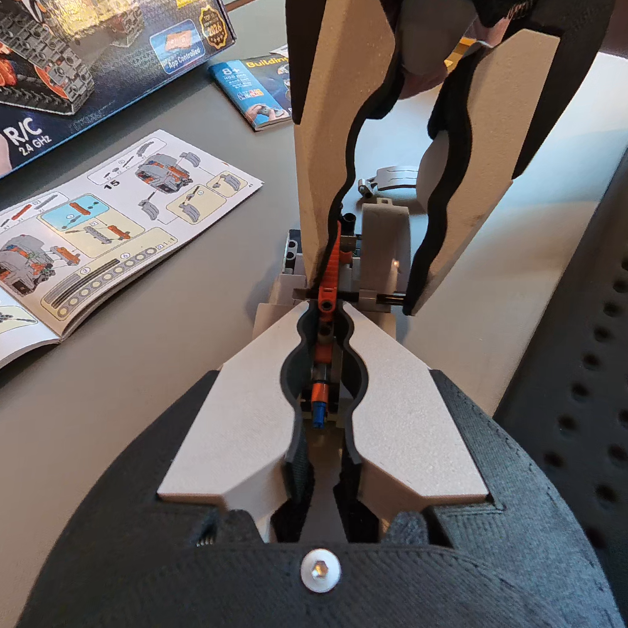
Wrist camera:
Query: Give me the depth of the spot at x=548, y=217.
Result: approximately 26.3 cm
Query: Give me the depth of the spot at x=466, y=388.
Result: approximately 18.8 cm
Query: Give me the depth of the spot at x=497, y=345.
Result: approximately 20.3 cm
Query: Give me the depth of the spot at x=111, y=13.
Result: approximately 29.4 cm
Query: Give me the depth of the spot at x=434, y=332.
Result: approximately 20.9 cm
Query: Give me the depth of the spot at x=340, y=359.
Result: approximately 14.7 cm
